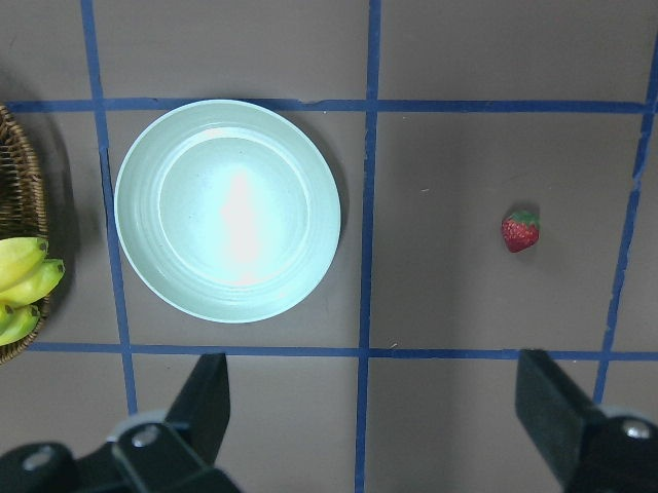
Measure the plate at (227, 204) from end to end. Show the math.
Actual size ≈ 19.5 cm
Endpoints: (115, 211), (339, 211)
Apparent size = 339 - 115 = 224 px
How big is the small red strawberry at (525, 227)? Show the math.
Actual size ≈ 3.2 cm
Endpoints: (504, 238), (538, 221)
Apparent size = √((538 - 504)² + (238 - 221)²) = 38 px
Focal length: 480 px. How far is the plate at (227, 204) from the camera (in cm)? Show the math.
Distance from the camera = focal length · actual size / apparent size = 480 · 19.5 / 224 = 41.8 cm
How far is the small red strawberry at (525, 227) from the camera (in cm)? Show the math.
Distance from the camera = focal length · actual size / apparent size = 480 · 3.2 / 38 = 40.4 cm
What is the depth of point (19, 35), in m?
0.405
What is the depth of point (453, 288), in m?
0.460
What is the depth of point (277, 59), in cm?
40.6
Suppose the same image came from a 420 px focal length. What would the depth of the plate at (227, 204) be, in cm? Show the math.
Distance from the camera = focal length · actual size / apparent size = 420 · 19.5 / 224 = 36.6 cm
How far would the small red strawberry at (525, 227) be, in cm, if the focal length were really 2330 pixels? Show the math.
Distance from the camera = focal length · actual size / apparent size = 2330 · 3.2 / 38 = 196.2 cm
